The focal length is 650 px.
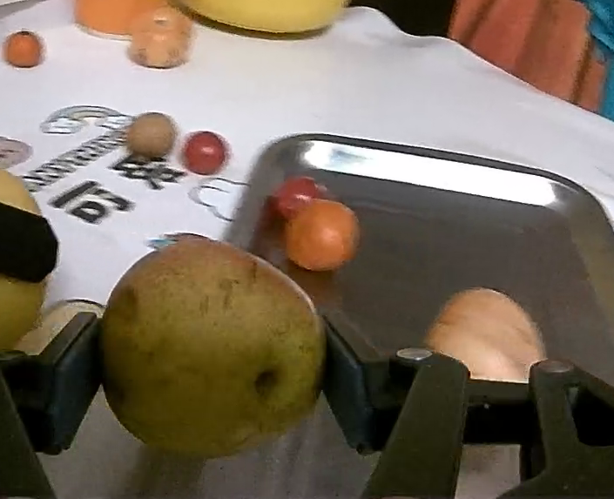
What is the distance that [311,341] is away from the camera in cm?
12.5

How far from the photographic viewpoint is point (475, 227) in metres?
0.348

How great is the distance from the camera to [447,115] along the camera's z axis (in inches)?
19.61

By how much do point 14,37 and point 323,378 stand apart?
390mm

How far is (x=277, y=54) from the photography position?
1.751 feet

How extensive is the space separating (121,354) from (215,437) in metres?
0.024

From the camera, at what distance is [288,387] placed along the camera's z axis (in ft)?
0.398

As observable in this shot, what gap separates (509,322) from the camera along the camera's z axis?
0.211 metres

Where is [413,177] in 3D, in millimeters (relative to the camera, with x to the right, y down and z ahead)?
(63, -41, 378)

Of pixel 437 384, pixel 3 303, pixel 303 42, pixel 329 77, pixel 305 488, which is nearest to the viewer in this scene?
pixel 437 384

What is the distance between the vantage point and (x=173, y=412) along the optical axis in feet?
0.387

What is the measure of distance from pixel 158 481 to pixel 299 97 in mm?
335

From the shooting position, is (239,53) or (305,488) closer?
(305,488)

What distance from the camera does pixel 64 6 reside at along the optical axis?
0.498m

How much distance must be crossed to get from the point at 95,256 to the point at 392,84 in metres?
0.335

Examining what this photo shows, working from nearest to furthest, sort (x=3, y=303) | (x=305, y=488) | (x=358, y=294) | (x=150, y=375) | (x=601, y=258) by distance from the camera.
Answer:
(x=150, y=375) < (x=3, y=303) < (x=305, y=488) < (x=358, y=294) < (x=601, y=258)

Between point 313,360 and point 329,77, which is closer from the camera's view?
point 313,360

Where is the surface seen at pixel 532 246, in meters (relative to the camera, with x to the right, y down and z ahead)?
(0.122, 0.001, 0.338)

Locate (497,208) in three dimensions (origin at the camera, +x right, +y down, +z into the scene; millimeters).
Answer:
(111, -22, 368)

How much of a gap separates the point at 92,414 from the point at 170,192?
0.151 m

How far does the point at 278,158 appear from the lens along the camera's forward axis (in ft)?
1.194

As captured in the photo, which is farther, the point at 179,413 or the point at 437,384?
the point at 179,413

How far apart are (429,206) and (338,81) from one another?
0.190 meters
